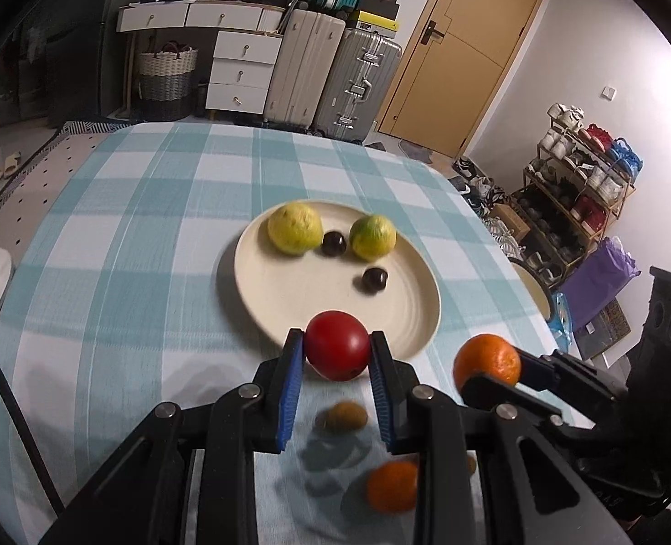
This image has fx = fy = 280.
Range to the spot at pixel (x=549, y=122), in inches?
about 54 in

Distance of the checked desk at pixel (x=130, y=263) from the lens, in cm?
about 20 cm

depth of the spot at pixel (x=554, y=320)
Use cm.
about 66 cm

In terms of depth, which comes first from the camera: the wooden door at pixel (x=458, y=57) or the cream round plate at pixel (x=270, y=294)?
the cream round plate

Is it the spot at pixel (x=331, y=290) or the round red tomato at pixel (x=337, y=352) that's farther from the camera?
the spot at pixel (x=331, y=290)

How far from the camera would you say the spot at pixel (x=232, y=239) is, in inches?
about 10 in

